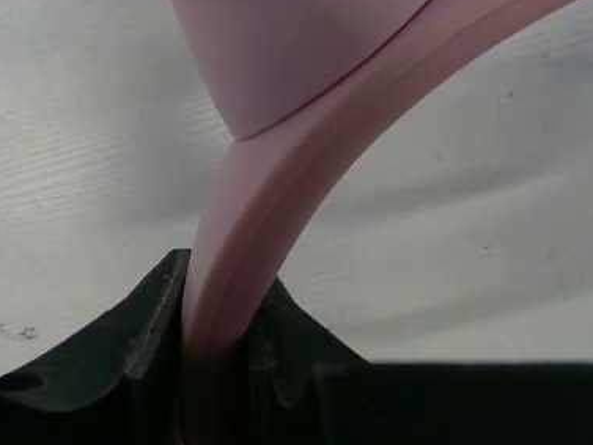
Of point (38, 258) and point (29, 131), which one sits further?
point (38, 258)

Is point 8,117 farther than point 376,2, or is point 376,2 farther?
point 8,117

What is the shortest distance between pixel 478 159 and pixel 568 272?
3.34 inches

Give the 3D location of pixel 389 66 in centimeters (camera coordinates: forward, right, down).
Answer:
(8.5, 1.3, -2.1)

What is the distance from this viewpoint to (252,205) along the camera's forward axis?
9.6 centimetres

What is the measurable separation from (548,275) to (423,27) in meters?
0.260

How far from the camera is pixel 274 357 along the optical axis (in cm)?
8.4

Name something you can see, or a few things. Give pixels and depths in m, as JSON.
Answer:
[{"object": "pink cat-eared headband", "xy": [375, 13], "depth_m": 0.085}]

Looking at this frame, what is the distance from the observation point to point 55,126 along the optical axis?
22.9cm

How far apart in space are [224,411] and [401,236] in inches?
7.46

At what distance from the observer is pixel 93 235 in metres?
0.252

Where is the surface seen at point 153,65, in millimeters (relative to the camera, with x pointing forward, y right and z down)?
(228, -54, -60)

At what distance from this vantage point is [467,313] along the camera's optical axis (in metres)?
0.314

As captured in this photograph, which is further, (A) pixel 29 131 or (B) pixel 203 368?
(A) pixel 29 131

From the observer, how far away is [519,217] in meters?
0.295

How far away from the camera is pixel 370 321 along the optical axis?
303 millimetres

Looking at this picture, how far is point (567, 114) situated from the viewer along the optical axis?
0.276 m

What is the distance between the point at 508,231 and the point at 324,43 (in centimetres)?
23.1
